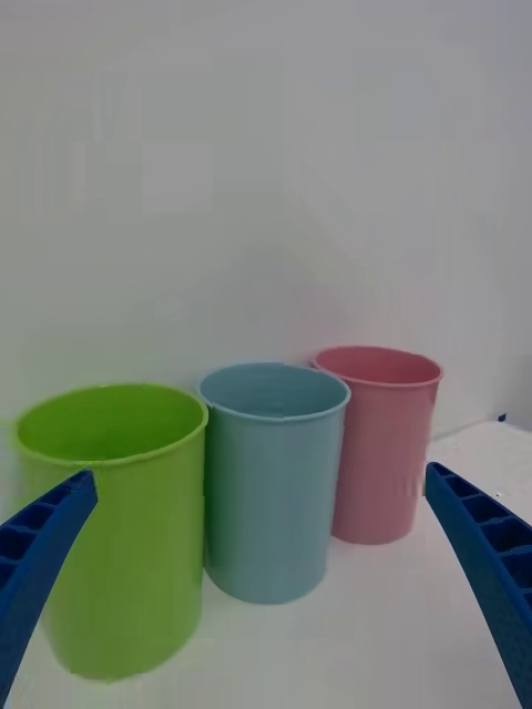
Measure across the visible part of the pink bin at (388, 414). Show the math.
True span ≈ 26.8 cm
Opposite edges: (377, 347), (377, 543)
Span in pixels = 543 - 347 = 196 px
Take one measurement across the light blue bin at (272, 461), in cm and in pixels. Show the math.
True span ≈ 26.9 cm
Opposite edges: (273, 362), (282, 601)
Span in pixels = √((282 - 273)² + (601 - 362)²) = 239 px
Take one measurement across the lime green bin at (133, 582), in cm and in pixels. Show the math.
True span ≈ 26.7 cm
Opposite edges: (107, 385), (141, 671)
Span in pixels = √((141 - 107)² + (671 - 385)²) = 288 px
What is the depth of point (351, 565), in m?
0.52
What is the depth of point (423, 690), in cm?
38.0
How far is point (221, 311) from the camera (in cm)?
52.2
